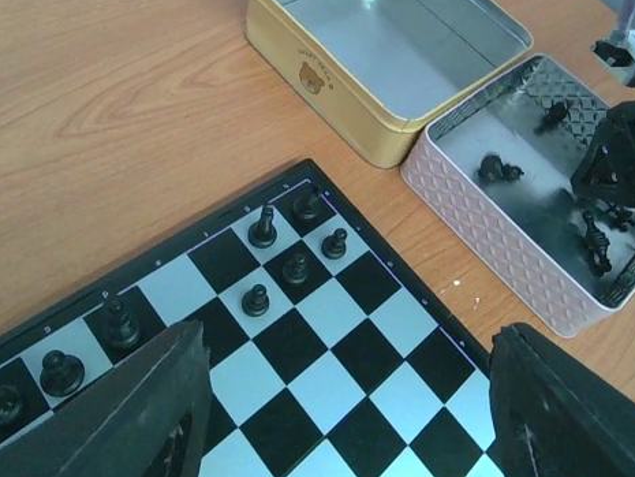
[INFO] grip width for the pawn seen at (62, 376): 2 cm.
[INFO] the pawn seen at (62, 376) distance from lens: 25 cm.
